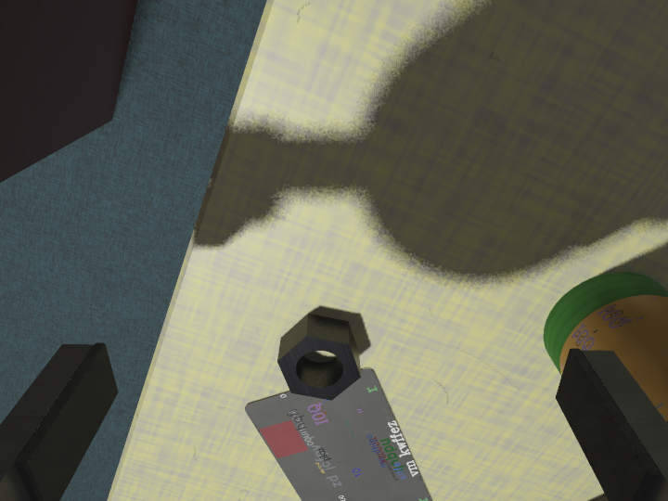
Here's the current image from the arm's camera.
### In order to align with the point at (289, 485), should the arm translate left or right?
left

### In order to align with the point at (186, 322), should the arm translate left or right?
left

### relative position of the card wrt fingertips in gripper coords
(in centimeters)
0.1cm to the right, 8.7cm down, 5.2cm forward

